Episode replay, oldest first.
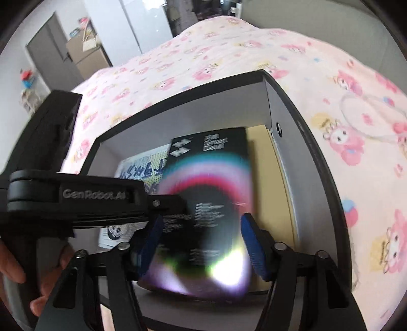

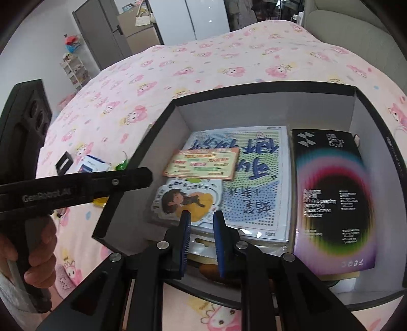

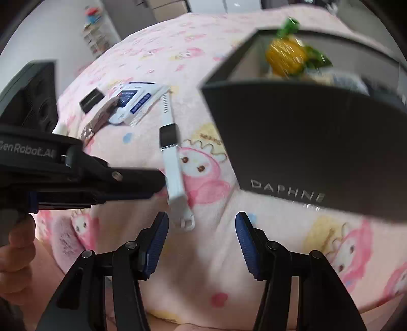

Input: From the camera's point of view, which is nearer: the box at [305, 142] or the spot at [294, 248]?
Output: box at [305, 142]
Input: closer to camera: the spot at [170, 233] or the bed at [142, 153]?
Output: spot at [170, 233]
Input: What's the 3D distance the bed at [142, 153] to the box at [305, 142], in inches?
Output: 6.4
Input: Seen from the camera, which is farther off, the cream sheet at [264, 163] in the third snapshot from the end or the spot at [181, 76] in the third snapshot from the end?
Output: spot at [181, 76] in the third snapshot from the end
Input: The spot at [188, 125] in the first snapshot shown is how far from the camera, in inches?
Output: 8.6
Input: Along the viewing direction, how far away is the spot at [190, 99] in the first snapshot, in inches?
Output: 7.3
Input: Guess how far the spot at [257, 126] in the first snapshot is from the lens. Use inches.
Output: 8.2
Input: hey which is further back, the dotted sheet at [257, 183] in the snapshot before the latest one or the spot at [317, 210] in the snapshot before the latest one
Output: dotted sheet at [257, 183] in the snapshot before the latest one
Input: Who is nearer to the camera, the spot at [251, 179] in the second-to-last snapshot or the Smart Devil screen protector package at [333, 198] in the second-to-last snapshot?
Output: Smart Devil screen protector package at [333, 198] in the second-to-last snapshot
